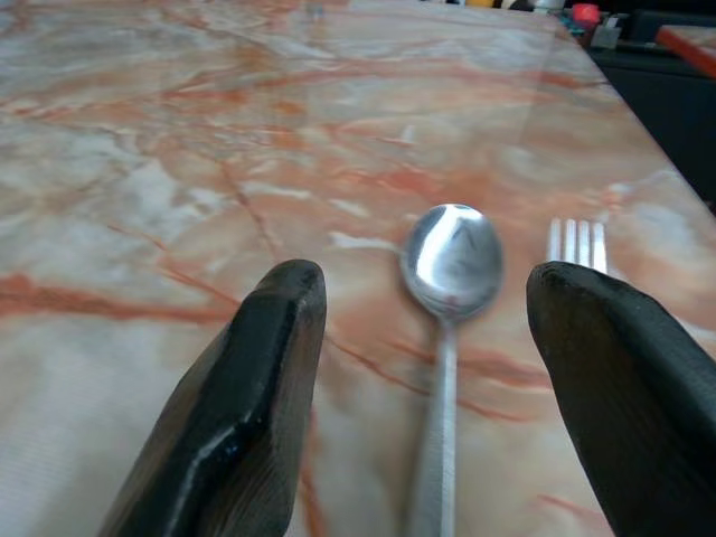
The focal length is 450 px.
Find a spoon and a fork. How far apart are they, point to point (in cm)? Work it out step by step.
Spoon: at (451, 270), depth ≈ 16.8 cm
Fork: at (576, 244), depth ≈ 20.1 cm
Offset across the image ≈ 6.5 cm
Depth offset = 20.1 - 16.8 = 3.3 cm
Distance = √(offset across the image² + depth offset²) = √(6.5² + 3.3²) = 7.3 cm
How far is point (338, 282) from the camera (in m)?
0.173
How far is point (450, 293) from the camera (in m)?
0.163
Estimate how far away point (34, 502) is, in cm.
10.5
